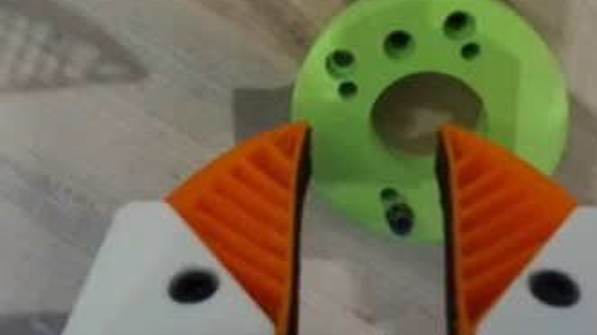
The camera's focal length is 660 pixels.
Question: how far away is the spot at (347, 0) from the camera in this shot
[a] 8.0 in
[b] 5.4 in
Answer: [a]

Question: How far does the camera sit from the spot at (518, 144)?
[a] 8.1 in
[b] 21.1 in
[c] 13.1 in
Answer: [a]

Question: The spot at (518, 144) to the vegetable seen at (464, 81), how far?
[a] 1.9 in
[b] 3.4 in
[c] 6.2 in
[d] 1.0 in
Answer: [d]

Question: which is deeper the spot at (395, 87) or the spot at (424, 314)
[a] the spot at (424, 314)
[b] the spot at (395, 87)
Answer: [a]

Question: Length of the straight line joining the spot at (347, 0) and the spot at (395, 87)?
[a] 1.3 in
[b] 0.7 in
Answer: [a]

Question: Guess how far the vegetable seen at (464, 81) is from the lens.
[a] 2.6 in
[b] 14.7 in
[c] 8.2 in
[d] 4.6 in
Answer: [c]

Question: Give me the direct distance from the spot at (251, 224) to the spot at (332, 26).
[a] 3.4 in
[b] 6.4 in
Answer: [a]

